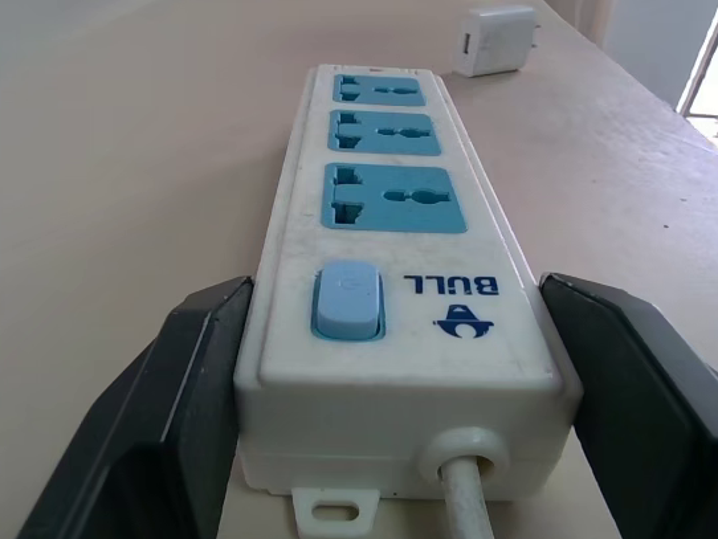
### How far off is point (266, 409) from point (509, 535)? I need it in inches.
2.0

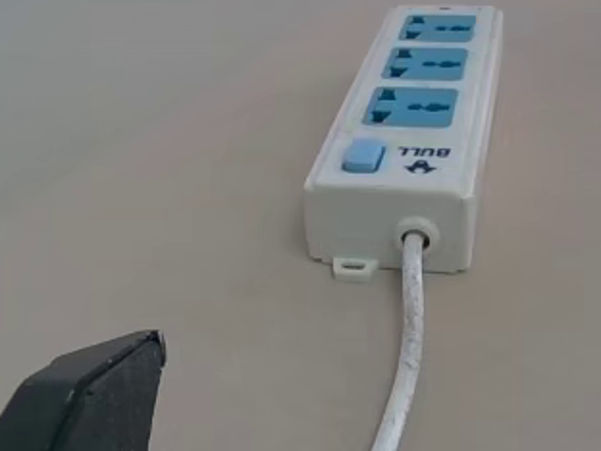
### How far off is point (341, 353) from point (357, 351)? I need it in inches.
0.2

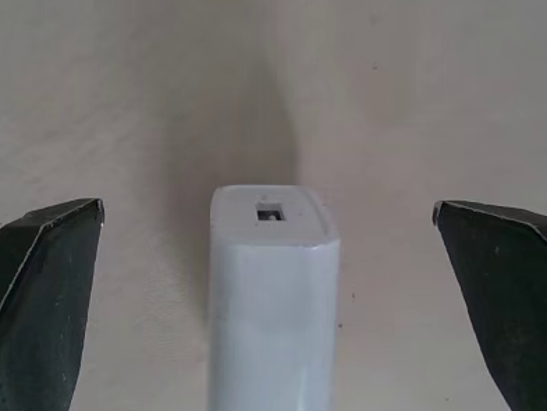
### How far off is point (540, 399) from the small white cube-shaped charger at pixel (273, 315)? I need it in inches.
1.7

